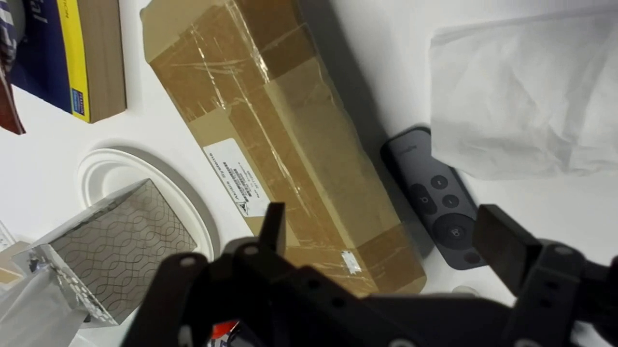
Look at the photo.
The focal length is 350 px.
<question>Where in the image do you see the dark remote, and how far from the camera (in centimetres)?</question>
<answer>(449, 212), 30.2 centimetres</answer>
<question>Locate any box with one point.</question>
<answer>(309, 154)</answer>
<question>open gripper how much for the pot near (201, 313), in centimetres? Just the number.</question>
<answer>Not found.</answer>
